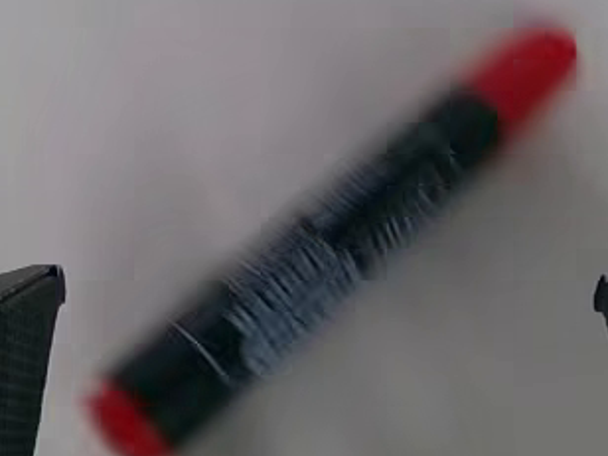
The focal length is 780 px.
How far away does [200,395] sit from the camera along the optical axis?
12.3cm

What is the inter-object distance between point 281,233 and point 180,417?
0.037 meters

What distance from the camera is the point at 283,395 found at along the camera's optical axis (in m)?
0.141

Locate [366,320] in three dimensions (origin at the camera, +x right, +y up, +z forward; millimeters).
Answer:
(12, -18, 149)

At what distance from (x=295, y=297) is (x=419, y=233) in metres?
0.037

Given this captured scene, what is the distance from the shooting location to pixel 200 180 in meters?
0.158

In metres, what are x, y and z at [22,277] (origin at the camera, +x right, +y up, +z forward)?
(-0.034, -0.006, 0.091)

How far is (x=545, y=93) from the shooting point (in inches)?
6.38

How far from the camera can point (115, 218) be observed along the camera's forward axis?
0.498ft

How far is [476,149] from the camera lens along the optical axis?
0.151 m

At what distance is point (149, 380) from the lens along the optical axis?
0.121 meters

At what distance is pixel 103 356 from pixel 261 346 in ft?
0.108

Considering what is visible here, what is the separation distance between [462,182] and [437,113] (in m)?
0.014

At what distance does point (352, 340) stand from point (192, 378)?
36 millimetres

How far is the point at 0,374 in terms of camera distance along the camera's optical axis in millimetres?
77

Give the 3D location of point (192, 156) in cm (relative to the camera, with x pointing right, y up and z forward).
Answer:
(-2.3, 1.5, 16.0)

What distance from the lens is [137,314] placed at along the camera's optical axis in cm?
14.5
